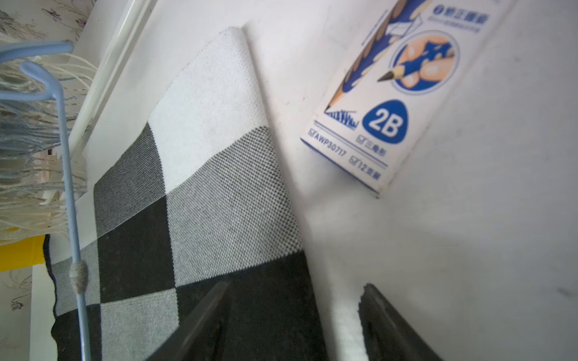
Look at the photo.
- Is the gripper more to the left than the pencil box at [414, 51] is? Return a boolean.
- true
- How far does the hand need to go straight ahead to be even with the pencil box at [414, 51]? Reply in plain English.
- To be level with the pencil box at [414, 51], the gripper must still advance 3.5 cm.
